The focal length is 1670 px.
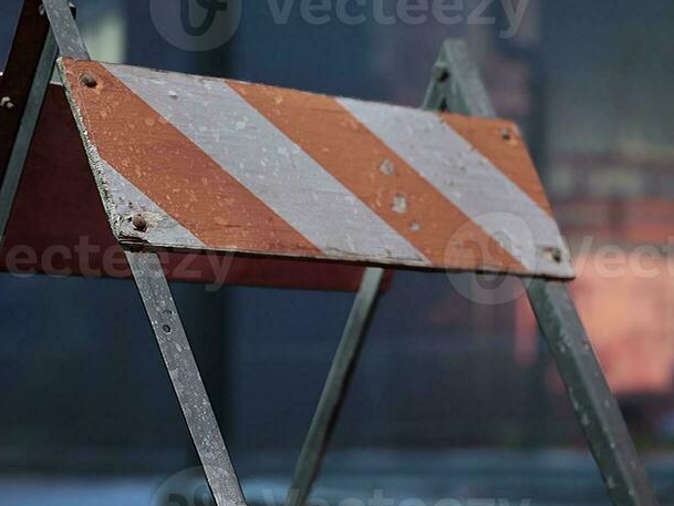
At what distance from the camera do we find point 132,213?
2241mm

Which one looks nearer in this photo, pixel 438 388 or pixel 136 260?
pixel 136 260

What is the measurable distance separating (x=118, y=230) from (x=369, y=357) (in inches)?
823

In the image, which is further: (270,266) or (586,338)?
(270,266)

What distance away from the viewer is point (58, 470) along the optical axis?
21.3m

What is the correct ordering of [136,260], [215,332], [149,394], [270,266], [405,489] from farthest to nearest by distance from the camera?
[149,394], [405,489], [215,332], [270,266], [136,260]

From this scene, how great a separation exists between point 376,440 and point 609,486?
21.0 meters

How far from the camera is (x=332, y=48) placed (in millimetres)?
23642

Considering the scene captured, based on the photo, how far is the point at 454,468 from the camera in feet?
65.4

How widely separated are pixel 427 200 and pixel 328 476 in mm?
15685

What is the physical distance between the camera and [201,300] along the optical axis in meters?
11.5

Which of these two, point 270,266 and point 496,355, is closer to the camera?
point 270,266

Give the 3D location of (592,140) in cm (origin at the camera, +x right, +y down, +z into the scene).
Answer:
(388, -171, 2530)

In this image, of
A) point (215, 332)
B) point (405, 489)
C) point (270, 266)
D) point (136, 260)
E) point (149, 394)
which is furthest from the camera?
point (149, 394)

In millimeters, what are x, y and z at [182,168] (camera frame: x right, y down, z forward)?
(-216, -117, 2363)

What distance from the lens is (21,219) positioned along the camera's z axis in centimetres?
274

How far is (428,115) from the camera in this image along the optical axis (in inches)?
110

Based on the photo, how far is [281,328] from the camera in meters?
22.7

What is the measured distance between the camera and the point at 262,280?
3.28m

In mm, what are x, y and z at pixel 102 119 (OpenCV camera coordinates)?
(-324, -185, 2345)

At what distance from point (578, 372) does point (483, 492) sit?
1320 centimetres

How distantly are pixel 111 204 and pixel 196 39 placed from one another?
15696 millimetres

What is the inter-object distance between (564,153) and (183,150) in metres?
23.1
